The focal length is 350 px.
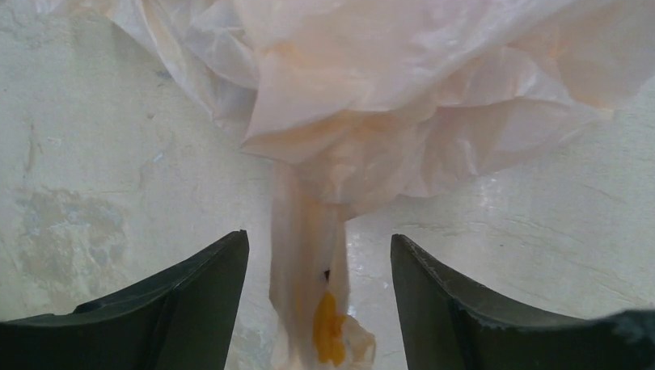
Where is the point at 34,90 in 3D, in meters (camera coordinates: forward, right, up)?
(0.231, -0.192, 0.062)

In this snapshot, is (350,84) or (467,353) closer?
(467,353)

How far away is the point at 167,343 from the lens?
0.08 meters

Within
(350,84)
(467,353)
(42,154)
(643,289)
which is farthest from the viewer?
(42,154)

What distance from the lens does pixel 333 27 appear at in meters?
0.09

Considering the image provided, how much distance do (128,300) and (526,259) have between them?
224 millimetres

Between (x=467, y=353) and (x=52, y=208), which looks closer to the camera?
(x=467, y=353)

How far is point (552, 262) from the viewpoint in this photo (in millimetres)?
218

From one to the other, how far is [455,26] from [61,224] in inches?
11.20

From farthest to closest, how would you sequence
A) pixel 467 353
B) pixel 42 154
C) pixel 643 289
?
1. pixel 42 154
2. pixel 643 289
3. pixel 467 353

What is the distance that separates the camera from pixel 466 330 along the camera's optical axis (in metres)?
0.07

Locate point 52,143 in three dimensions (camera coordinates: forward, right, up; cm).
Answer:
(23.7, -18.6, 2.8)

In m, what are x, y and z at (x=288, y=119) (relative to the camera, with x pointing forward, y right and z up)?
(0.087, -0.010, 0.016)

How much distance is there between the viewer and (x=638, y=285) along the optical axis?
215 millimetres

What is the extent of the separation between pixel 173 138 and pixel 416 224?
16.6cm

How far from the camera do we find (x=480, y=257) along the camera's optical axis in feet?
0.73

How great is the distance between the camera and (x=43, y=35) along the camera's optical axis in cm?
22.3

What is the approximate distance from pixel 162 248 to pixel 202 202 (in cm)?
4.7

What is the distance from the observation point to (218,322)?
0.11 metres

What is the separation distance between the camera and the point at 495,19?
3.23 inches

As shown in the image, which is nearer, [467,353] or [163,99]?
[467,353]

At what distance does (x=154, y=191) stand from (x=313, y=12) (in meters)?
0.20

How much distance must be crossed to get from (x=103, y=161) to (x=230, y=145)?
9.0cm
